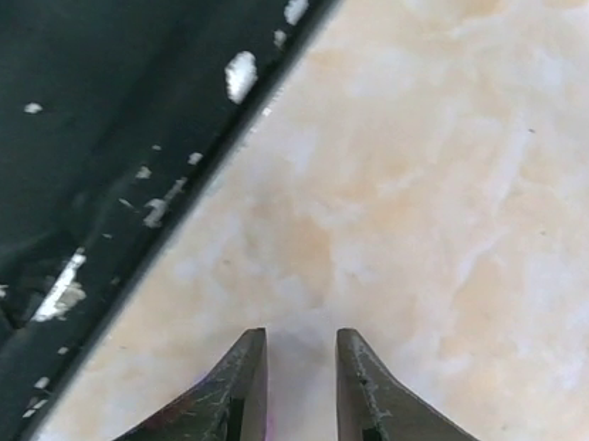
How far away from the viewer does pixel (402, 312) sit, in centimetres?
16.4
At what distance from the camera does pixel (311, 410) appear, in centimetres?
16.5
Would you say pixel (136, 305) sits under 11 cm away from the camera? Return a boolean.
False
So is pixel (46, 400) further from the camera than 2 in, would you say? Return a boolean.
True
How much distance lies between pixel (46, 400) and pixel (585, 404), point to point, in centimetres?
16.2
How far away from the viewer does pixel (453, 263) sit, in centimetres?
16.4
